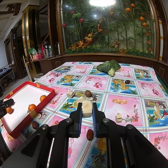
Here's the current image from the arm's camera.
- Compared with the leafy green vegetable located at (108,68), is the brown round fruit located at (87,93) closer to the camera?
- yes
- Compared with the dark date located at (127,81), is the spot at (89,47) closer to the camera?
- no
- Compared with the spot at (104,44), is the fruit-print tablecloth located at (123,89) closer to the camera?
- yes
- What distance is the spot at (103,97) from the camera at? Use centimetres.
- About 28.6 centimetres from the camera.
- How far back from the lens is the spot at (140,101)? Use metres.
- Around 0.233 metres.
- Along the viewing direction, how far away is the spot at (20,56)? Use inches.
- About 107.4 inches.
